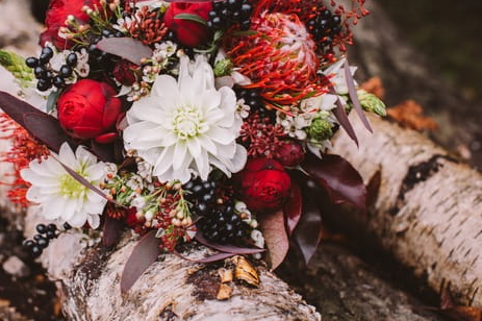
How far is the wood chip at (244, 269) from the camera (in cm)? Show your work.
Edge pixels: (233, 258), (258, 285)
Actual size ≈ 3.0 cm
Apparent size = √((258 − 233)² + (285 − 258)²) = 37 px
Focal length ≈ 1420 px
Depth = focal length × actual size / apparent size = 1420 × 3.0 / 37 = 115.1 cm
